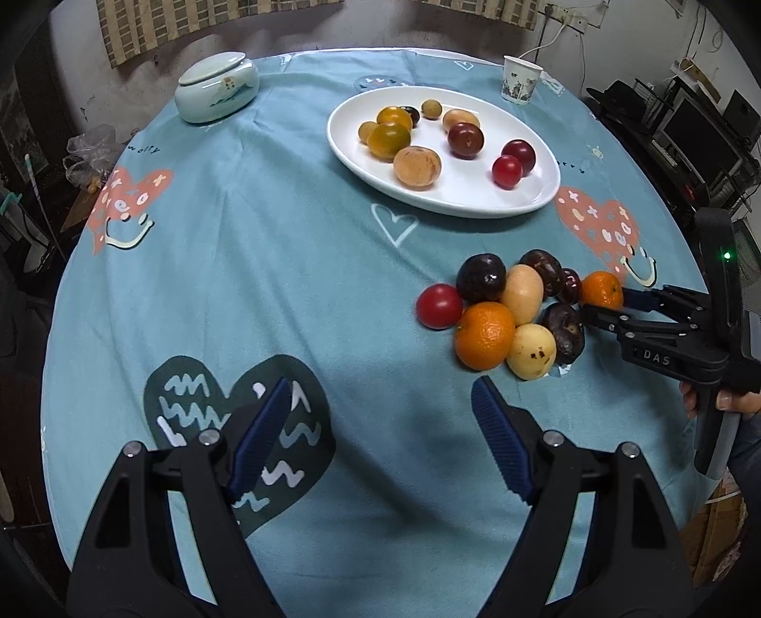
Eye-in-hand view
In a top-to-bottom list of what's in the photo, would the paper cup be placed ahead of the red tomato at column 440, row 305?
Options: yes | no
yes
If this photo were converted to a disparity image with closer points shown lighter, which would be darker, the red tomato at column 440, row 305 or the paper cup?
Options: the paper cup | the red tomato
the paper cup
